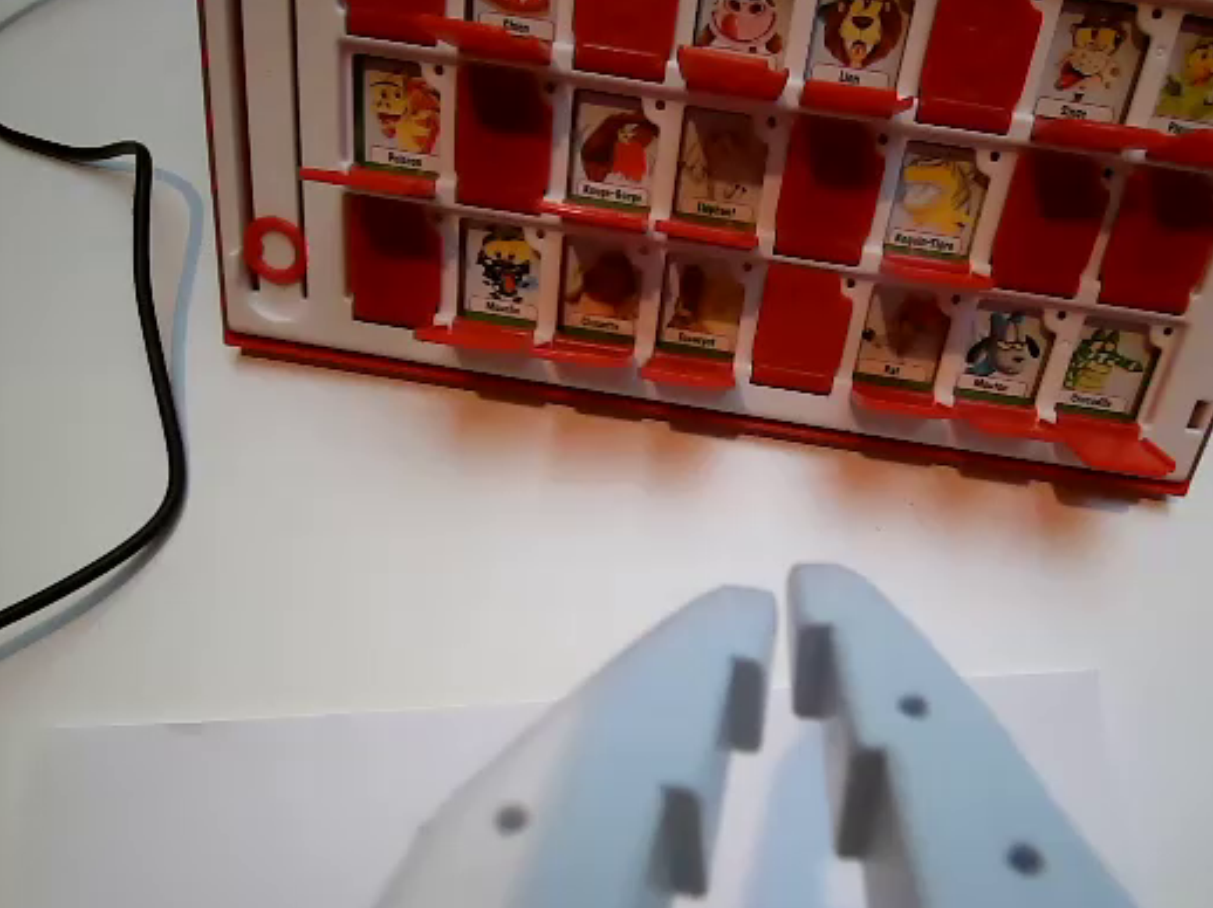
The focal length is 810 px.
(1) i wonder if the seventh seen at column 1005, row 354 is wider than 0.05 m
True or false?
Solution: False
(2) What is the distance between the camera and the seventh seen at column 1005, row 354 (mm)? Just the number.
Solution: 245
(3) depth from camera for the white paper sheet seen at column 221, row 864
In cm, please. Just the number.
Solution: 20.9
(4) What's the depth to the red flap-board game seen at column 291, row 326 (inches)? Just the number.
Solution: 10.3
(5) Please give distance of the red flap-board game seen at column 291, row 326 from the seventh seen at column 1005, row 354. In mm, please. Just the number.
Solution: 225
